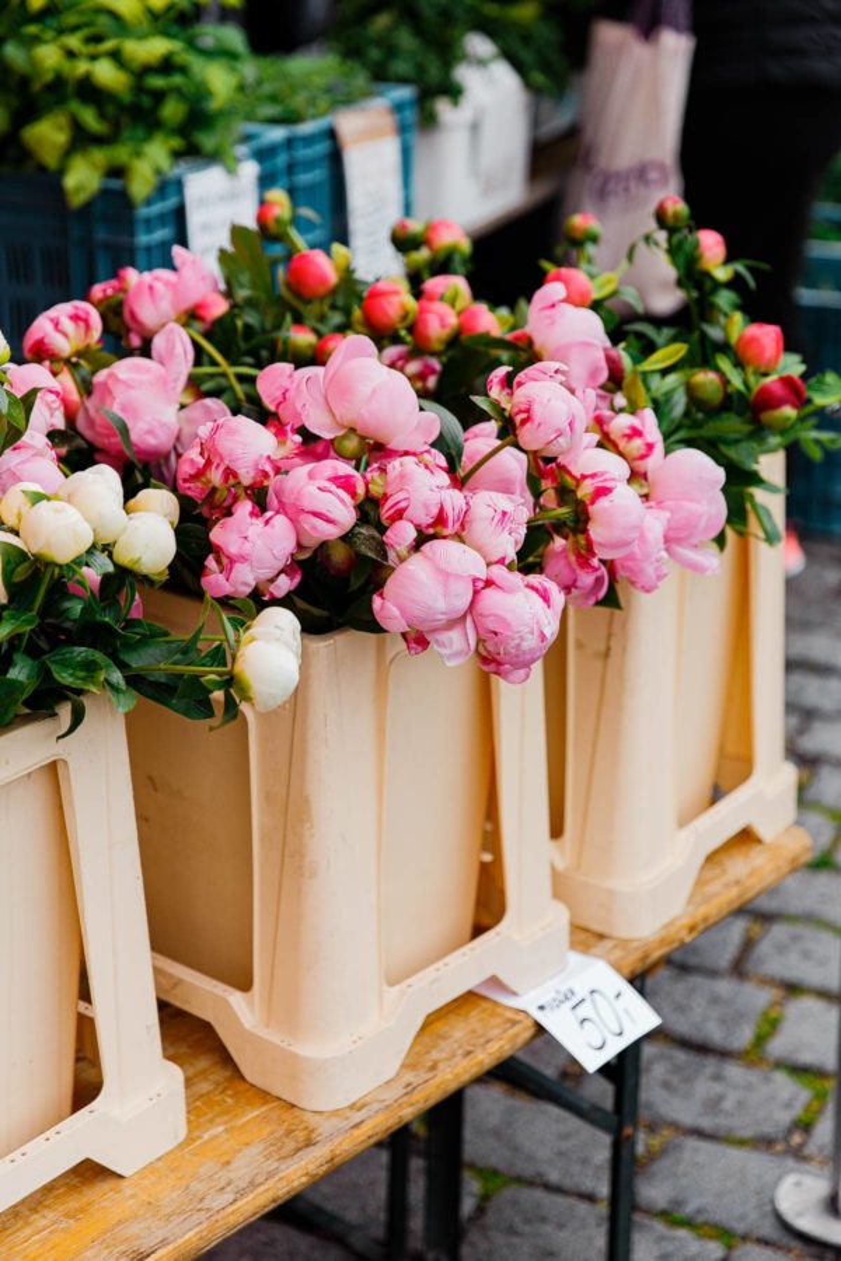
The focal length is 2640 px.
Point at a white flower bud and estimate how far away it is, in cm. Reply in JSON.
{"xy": [265, 673], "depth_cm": 174.1}
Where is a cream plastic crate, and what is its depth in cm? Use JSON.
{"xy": [342, 858], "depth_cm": 196.5}
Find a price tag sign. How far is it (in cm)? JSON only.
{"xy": [583, 1009], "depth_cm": 219.1}
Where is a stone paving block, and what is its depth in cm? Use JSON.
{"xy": [716, 1094], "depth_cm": 331.0}
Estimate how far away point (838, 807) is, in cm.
411.2
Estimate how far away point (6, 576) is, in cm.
176.3
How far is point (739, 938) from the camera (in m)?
3.732
